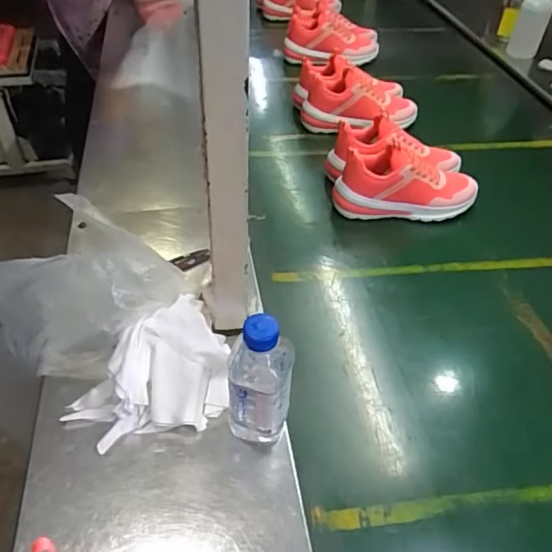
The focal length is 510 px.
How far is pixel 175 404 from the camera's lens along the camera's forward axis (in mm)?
543

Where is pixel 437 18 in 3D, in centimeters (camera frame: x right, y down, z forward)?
(50.3, -80.2, 158.7)

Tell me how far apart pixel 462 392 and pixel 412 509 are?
171 millimetres

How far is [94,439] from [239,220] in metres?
0.277

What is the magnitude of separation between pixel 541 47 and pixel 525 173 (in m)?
0.482

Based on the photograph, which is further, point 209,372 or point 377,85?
point 377,85

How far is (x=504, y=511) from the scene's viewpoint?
20.84 inches

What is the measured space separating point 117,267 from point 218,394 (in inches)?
7.34

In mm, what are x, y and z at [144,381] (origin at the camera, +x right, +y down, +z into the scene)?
(-144, 115, 557)

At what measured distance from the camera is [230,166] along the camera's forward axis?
0.482 metres

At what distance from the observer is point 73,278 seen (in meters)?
0.602

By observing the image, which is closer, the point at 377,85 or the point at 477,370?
the point at 477,370

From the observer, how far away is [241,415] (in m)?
0.509

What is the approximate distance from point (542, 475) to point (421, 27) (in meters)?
1.416

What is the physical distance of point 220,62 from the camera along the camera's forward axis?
1.336 ft

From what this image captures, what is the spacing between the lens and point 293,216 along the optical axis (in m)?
0.865

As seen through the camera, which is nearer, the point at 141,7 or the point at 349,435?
the point at 349,435

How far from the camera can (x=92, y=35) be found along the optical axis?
1439 mm

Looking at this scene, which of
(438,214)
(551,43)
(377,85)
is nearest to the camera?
(438,214)

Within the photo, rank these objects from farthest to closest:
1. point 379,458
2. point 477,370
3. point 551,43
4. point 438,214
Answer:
point 551,43 → point 438,214 → point 477,370 → point 379,458

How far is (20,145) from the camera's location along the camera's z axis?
6.057 feet

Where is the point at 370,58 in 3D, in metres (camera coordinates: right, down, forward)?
(0.239, -0.552, 1.293)

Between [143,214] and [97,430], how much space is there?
384 mm
